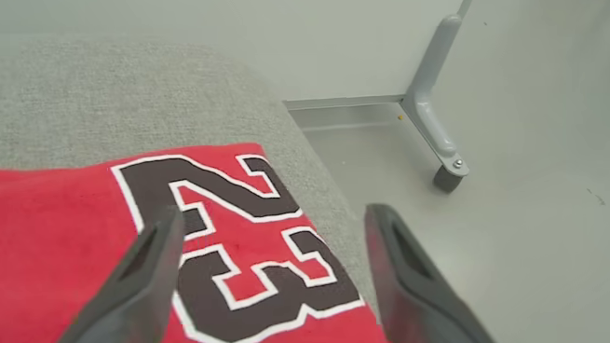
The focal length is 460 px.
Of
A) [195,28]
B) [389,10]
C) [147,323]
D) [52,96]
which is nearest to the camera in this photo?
[147,323]

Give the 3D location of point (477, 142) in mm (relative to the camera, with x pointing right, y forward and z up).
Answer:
(332, 935, 56)

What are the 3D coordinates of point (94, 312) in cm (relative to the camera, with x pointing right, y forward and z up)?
(-3.6, 7.4, -2.4)

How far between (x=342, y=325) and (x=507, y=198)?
749 mm

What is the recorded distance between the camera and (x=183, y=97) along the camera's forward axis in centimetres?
27.4

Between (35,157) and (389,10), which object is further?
(389,10)

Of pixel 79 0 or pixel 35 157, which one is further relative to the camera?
pixel 79 0

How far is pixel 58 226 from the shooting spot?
15.4cm

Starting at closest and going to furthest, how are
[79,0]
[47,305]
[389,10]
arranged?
[47,305]
[79,0]
[389,10]

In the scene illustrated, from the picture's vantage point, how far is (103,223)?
0.161 m

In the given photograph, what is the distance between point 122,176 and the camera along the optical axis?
0.583 feet

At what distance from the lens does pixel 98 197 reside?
167 millimetres

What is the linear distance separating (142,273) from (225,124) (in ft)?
0.622

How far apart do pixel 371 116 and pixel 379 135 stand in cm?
5.8

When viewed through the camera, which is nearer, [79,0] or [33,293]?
[33,293]

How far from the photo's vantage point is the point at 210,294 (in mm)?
152

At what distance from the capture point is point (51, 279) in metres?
0.140

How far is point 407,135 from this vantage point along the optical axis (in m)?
0.962

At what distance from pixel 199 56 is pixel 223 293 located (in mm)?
214

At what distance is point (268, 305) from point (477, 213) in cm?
71.2

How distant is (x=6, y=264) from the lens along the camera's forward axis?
138 mm

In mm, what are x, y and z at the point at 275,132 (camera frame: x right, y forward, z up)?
(-18, 276, 23)

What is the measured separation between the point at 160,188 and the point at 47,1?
0.488 meters
